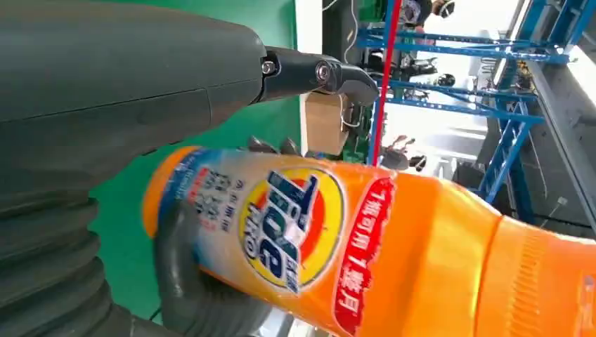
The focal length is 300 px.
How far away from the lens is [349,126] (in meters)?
1.020

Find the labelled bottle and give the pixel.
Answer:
[303, 231]
